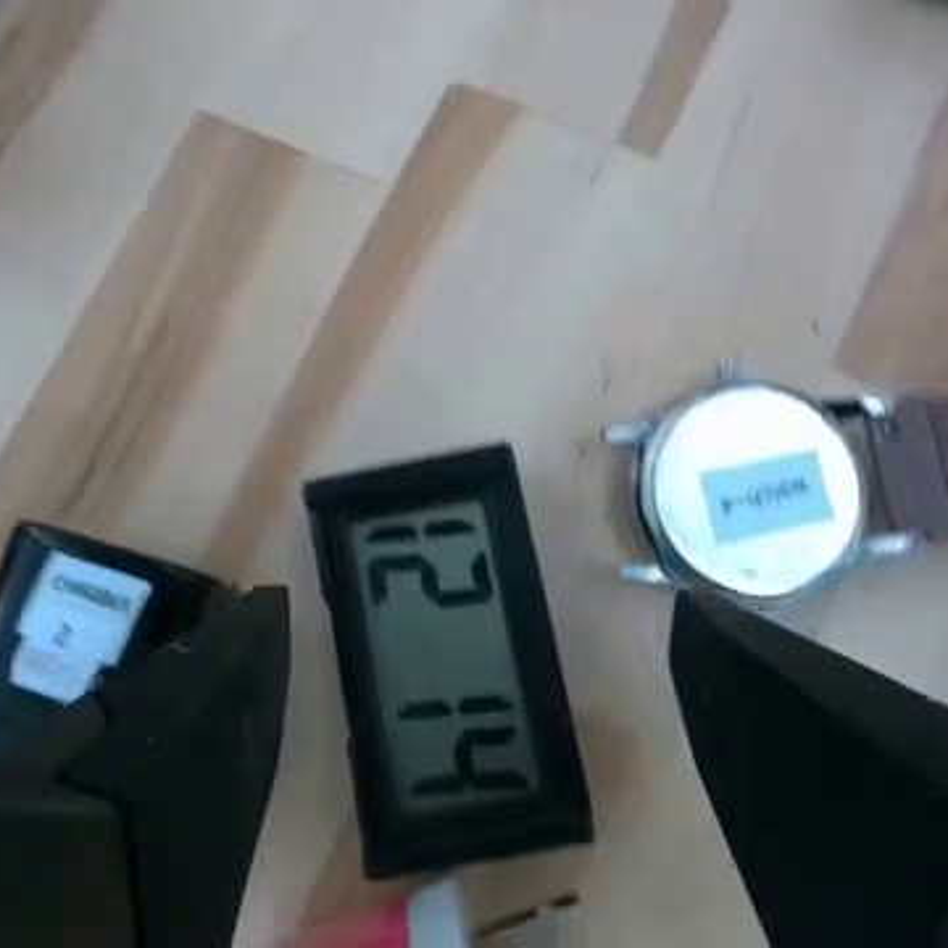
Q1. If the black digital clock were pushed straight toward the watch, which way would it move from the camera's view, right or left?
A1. Right.

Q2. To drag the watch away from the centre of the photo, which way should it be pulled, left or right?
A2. Right.

